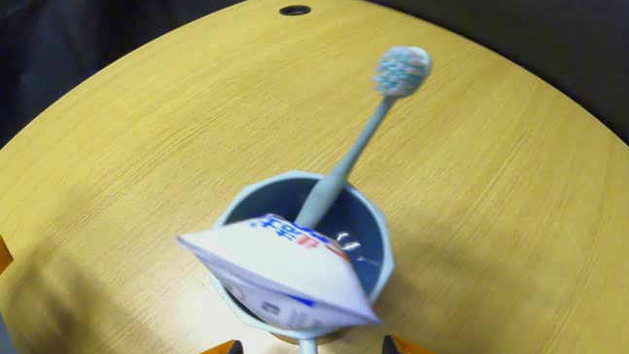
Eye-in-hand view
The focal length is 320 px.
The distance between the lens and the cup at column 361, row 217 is 152 mm.
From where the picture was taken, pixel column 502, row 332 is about 180 mm away.
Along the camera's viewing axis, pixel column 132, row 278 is 227 mm out.
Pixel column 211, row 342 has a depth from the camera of 194 mm.
